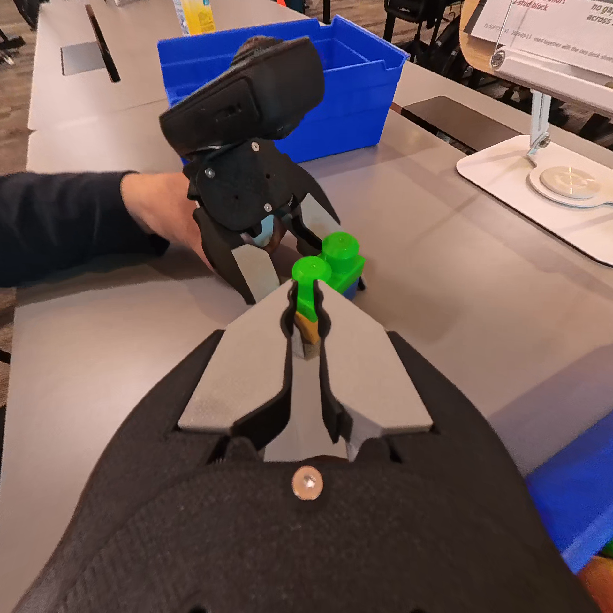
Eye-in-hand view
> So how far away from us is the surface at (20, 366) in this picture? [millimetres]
Approx. 223 mm
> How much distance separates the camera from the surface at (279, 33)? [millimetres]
Approx. 400 mm
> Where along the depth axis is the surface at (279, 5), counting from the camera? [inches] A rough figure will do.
Approx. 35 in
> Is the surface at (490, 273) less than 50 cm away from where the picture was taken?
Yes
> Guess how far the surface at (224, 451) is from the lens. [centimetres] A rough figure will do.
Approx. 6 cm
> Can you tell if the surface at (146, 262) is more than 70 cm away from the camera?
No
